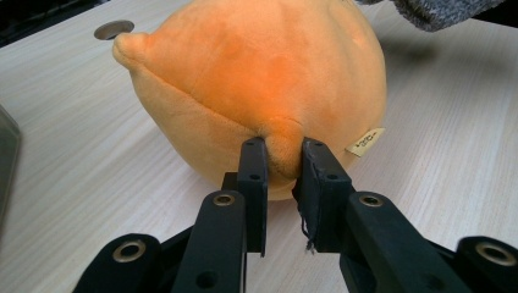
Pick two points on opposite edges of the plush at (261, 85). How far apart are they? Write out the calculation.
Physical span ~ 11.0 cm
Edge pixels: (167, 136), (370, 28)
Apparent span = sqrt((370 - 167)**2 + (136 - 28)**2) = 230 px
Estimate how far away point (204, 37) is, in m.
0.097
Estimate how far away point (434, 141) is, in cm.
20.0
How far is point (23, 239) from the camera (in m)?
0.166
